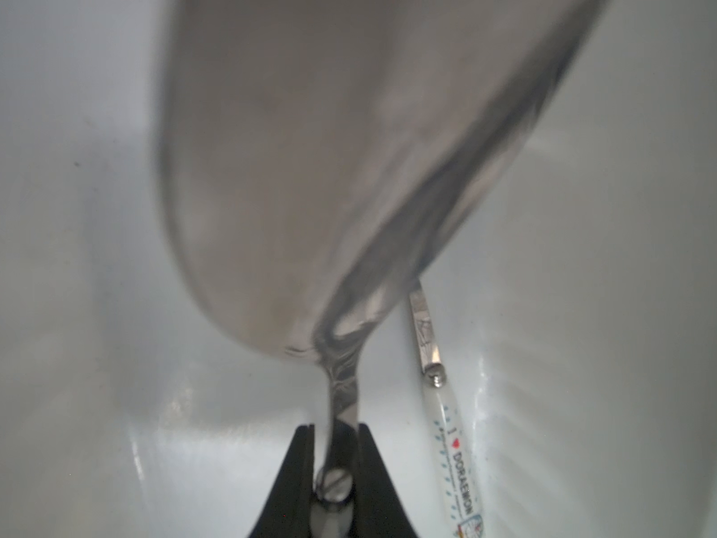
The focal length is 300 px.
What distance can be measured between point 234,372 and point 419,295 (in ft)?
0.222

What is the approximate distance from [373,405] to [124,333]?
86mm

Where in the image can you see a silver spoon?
[324,162]

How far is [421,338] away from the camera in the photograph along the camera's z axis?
0.115 metres

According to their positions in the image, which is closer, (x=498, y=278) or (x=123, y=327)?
(x=123, y=327)

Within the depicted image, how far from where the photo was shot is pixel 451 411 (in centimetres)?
12.1

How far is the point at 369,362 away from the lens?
0.109 meters

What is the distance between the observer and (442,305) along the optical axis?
11.5cm

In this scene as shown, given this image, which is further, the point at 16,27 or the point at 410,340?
the point at 410,340

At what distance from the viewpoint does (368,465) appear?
0.075 m

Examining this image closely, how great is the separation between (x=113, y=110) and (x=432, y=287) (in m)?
0.108

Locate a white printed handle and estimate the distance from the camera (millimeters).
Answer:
(457,456), 124 millimeters

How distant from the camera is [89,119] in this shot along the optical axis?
0.071 meters

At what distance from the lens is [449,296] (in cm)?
11.5

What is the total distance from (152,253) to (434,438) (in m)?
0.119

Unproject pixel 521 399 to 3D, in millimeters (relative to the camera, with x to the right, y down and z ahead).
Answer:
(61, 46, 120)

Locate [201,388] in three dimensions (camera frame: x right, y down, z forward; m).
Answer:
(-0.050, 0.036, 0.092)

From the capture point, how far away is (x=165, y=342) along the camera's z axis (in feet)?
0.281
